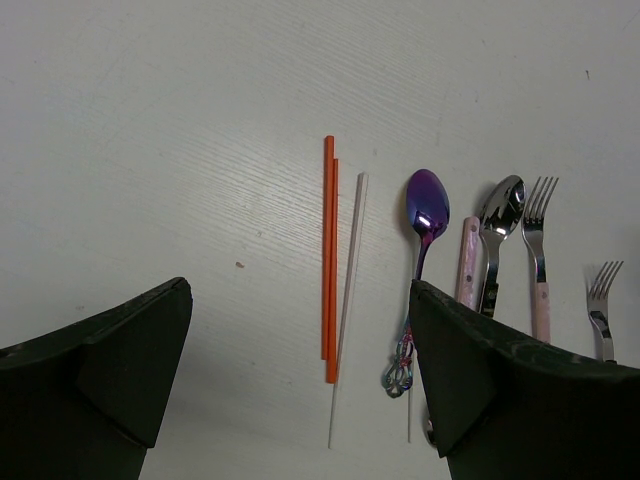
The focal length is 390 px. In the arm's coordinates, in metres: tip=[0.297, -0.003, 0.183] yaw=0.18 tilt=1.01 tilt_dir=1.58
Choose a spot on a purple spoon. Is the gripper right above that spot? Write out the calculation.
Purple spoon: pixel (427, 200)
Going straight down, the gripper lands at: (250, 285)
Offset right in the image ≈ 0.145 m
Offset up in the image ≈ 0.073 m
Image right, in the arm's axes = (cos(yaw), sin(yaw)) = (cos(0.18), sin(0.18)) = (0.984, 0.179)
Image up, in the arm's axes = (-sin(yaw), cos(yaw)) = (-0.179, 0.984)
Move = offset right · image right + offset up · image up = 0.145 · (0.984, 0.179) + 0.073 · (-0.179, 0.984) = (0.130, 0.098) m
Goal = tip + move = (0.297, -0.003) + (0.130, 0.098) = (0.427, 0.095) m
Distance to move = √(0.130² + 0.098²) = 0.163 m
Lined up (within 0.02 m)? 0.163 ≥ 0.02, so no
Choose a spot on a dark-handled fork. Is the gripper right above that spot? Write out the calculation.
Dark-handled fork: pixel (598, 292)
Going straight down, the gripper lands at: (250, 285)
Offset right in the image ≈ 0.348 m
Offset up in the image ≈ -0.005 m
Image right, in the arm's axes = (cos(yaw), sin(yaw)) = (cos(0.18), sin(0.18)) = (0.984, 0.179)
Image up, in the arm's axes = (-sin(yaw), cos(yaw)) = (-0.179, 0.984)
Move = offset right · image right + offset up · image up = 0.348 · (0.984, 0.179) + (-0.005) · (-0.179, 0.984) = (0.343, 0.057) m
Goal = tip + move = (0.297, -0.003) + (0.343, 0.057) = (0.640, 0.054) m
Distance to move = √(0.343² + 0.057²) = 0.348 m
Lined up (within 0.02 m)? 0.348 ≥ 0.02, so no
